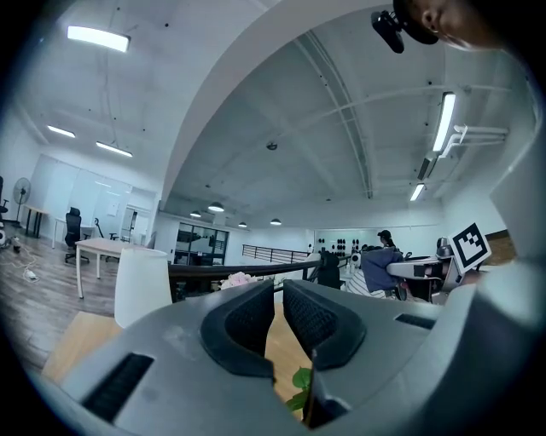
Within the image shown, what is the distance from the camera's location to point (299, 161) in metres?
3.18

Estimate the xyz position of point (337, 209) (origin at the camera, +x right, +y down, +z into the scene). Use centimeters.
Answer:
(251.7, -30.8, 491.2)

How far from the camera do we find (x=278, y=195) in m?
5.17

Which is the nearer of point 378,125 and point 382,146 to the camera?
point 378,125

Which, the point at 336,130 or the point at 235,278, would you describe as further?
the point at 336,130

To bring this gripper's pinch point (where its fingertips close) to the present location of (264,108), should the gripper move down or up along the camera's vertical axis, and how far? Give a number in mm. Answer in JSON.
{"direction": "up", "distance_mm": 1963}

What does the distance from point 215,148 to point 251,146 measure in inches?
36.71

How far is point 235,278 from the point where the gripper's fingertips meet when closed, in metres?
0.46

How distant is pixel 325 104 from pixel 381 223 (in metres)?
4.30

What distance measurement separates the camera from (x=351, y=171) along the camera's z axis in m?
3.25

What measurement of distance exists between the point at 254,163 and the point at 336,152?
6.977 feet

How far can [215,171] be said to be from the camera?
12.402 feet

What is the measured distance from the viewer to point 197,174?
13.002 ft

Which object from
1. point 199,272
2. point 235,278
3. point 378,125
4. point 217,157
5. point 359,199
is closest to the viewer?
point 235,278

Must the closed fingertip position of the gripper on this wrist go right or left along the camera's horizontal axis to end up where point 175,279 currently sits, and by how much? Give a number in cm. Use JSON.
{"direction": "left", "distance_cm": 49.9}

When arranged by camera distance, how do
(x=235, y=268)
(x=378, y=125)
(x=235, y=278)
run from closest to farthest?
(x=235, y=278), (x=235, y=268), (x=378, y=125)

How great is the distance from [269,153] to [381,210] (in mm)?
4422

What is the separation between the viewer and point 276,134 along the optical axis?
2411mm

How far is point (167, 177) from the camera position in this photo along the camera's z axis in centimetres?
190.8

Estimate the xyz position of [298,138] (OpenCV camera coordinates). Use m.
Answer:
(0.490, -1.686, 2.467)

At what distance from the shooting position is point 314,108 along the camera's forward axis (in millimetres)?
1751

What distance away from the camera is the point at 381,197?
4.07 meters

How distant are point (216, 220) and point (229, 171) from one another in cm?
295.0

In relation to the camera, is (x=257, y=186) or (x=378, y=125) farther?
(x=257, y=186)

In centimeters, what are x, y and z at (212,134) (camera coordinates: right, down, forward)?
(-139.9, -185.9, 240.8)

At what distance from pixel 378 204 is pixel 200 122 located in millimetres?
5594

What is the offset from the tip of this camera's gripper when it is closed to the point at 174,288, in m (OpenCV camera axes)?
(-0.514, 0.304, 0.394)
